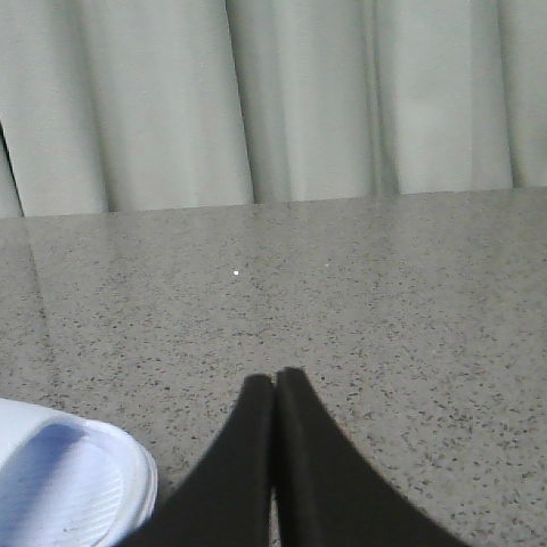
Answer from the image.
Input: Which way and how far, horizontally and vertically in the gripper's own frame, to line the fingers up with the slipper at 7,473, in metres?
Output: Shift 0.093 m to the left and 0.066 m down.
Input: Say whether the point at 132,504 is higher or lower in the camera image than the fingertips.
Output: The point at 132,504 is lower in the camera image.
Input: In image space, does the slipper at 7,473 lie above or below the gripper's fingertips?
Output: In the picture, the slipper at 7,473 is below the gripper's fingertips.
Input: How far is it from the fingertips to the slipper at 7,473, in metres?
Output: My estimate: 0.128 m.
